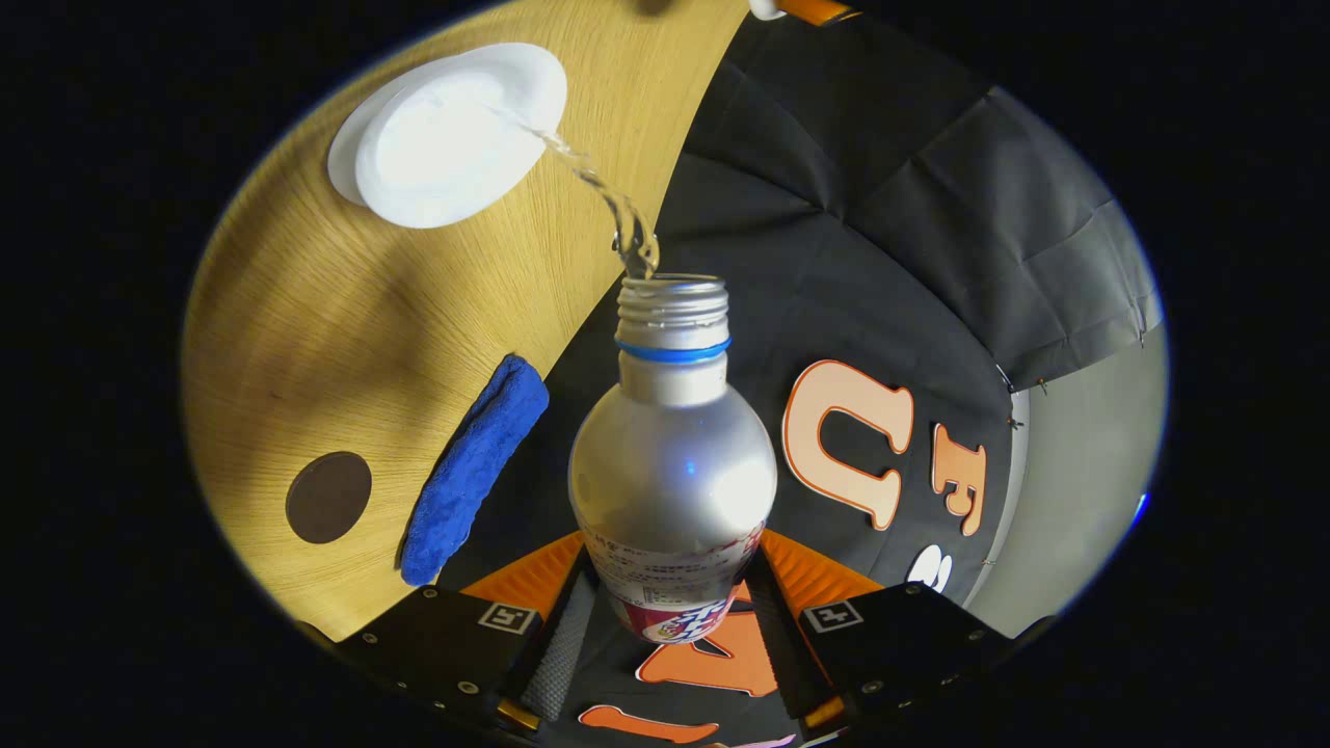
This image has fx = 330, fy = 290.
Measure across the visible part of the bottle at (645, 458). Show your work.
Actual size ≈ 5.4 cm
Edges: (570, 458), (774, 458)
Size in the image = 774 − 570 = 204 px
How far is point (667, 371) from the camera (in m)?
0.073
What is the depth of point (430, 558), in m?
0.245
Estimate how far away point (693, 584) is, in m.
0.082
